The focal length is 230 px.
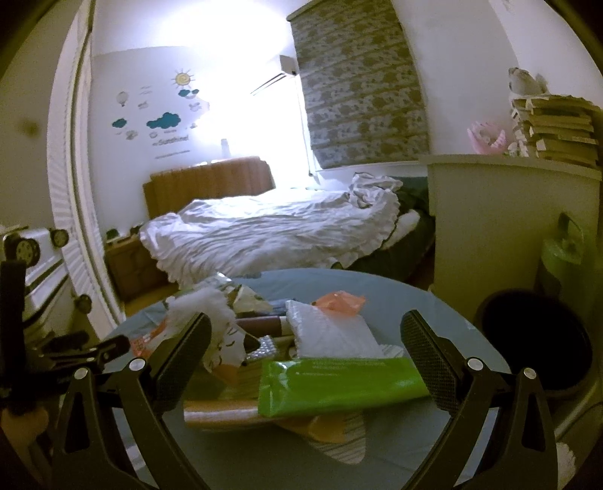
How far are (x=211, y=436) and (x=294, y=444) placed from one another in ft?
0.237

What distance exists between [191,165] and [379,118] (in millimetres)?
1967

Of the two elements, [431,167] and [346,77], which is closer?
[431,167]

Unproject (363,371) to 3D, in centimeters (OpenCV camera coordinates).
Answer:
(5.0, 9.9, 17.2)

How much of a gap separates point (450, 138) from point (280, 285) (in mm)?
1688

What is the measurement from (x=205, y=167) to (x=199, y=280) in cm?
180.5

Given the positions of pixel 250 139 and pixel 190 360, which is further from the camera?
pixel 250 139

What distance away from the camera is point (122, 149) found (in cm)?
168.0

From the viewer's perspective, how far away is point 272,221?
1.542 metres

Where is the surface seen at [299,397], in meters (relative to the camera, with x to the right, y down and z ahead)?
(-0.002, 0.100, 0.139)

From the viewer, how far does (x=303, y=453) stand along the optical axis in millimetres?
126

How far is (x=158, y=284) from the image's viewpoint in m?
1.757

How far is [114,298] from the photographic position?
132.6 cm

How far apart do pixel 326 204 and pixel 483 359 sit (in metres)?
1.600

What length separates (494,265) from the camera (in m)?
0.493

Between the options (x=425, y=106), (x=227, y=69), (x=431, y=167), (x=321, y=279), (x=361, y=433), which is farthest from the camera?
(x=227, y=69)

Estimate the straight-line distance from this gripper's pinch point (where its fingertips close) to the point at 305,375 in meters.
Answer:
0.065

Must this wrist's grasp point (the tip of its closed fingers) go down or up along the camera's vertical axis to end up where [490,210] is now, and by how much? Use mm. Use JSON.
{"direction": "up", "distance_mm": 147}

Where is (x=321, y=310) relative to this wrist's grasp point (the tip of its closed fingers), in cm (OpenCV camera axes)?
(1.8, 2.4, 10.8)

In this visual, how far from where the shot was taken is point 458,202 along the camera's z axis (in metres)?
0.527

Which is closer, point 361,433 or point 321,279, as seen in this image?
point 361,433

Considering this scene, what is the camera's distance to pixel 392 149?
1675 millimetres

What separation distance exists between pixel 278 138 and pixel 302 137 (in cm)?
40.0

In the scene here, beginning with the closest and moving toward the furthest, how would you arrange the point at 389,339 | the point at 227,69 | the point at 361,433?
the point at 361,433
the point at 389,339
the point at 227,69

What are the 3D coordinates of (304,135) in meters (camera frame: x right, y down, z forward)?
(0.019, -1.252, 2.276)

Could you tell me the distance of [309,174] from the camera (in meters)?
2.416

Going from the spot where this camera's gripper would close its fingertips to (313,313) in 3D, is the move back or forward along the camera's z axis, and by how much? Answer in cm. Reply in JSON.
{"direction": "forward", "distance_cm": 9.8}
